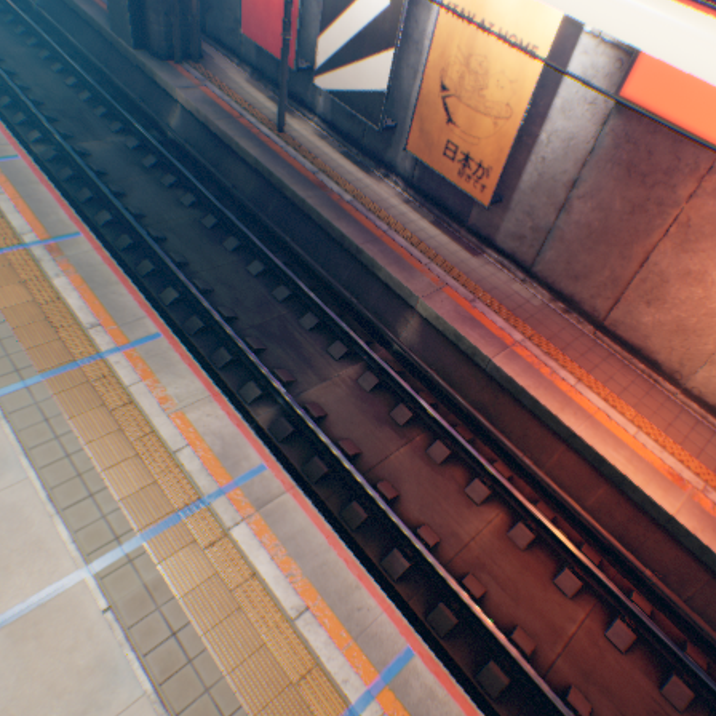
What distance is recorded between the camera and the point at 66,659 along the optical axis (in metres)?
5.57

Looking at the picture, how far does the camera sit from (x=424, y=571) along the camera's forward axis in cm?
795

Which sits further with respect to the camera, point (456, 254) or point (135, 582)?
point (456, 254)

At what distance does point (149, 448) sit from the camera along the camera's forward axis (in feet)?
23.9

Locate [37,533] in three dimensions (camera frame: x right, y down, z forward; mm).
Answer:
(-3661, 2017, 6359)

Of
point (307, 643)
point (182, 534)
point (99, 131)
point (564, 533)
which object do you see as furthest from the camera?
point (99, 131)

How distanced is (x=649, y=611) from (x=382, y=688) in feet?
16.6

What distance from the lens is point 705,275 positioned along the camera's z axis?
28.1 ft

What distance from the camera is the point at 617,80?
333 inches

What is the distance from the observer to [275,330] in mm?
10935

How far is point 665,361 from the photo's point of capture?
383 inches

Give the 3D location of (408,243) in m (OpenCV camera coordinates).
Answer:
(1.22, -2.66, 11.75)

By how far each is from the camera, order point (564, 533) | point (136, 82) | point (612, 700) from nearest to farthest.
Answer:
point (612, 700), point (564, 533), point (136, 82)

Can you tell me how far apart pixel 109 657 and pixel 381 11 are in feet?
40.3

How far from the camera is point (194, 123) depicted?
49.0 ft

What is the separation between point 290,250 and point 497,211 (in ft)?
17.0

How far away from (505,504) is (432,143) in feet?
25.8

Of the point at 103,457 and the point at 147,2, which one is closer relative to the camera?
the point at 103,457

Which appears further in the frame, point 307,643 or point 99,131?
point 99,131

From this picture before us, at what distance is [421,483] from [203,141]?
1143 cm

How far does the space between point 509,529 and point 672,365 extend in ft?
15.5

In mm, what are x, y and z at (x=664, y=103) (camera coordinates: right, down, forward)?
(5070, -4217, 7912)

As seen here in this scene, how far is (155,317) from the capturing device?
29.4ft
